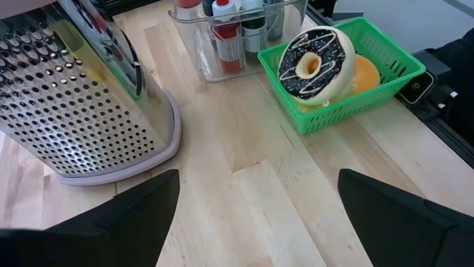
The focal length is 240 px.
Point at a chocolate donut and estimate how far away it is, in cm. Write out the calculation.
Location: (318, 58)
Edges: (281, 83), (352, 47)
Apparent size = √((352 − 281)² + (83 − 47)²) = 80 px
Physical size ≈ 7.6 cm
Distance = focal length × physical size / apparent size = 240 × 7.6 / 80 = 22.8 cm
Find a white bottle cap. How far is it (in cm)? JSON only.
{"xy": [218, 11], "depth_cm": 28.4}
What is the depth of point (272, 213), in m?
0.247
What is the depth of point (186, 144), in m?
0.303
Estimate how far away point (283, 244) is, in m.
0.231
